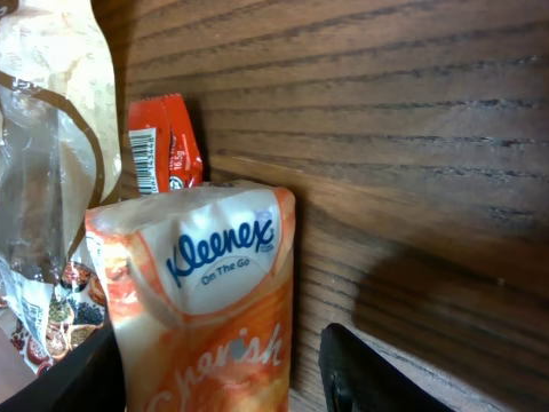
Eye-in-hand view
gap between jaw tips and the red stick pack, in millimeters? Just the number.
60
Compute the up-down displacement of the barcode at (142, 136) from the gripper's pointing axis in the tool frame. Report lengths in millimeters. Just the number. Positive means up.
39
right of the claw: the barcode at (142, 136)? Yes or no?
no
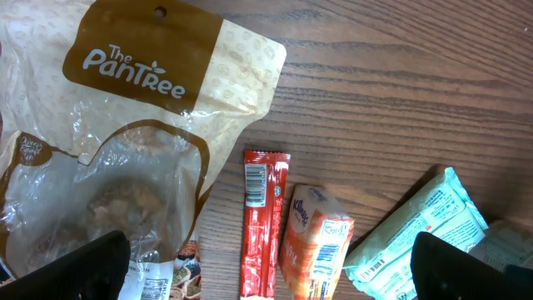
gap between jaw tips and the teal packet, in millimeters? Just the number.
195
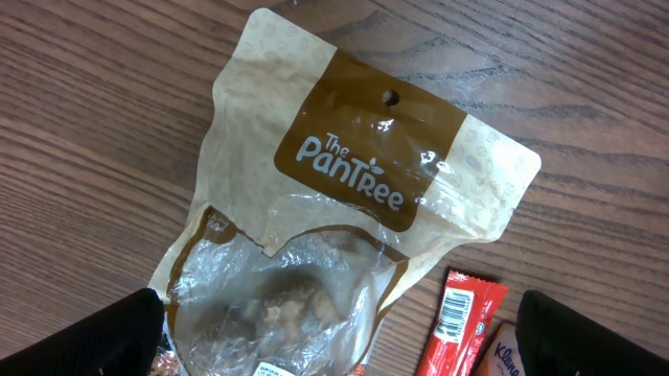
gap between jaw tips and the tan PanTree snack bag at (359, 178), in millimeters? Just the number.
71
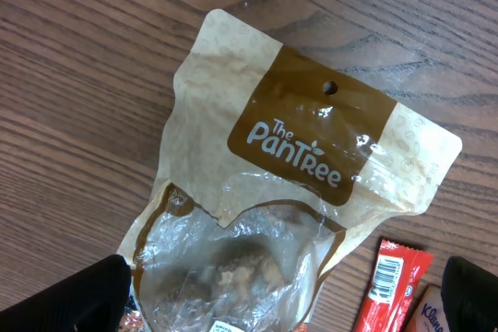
gap between jaw tips and the printed barcode at (388, 266), in millimeters? Just the number.
120
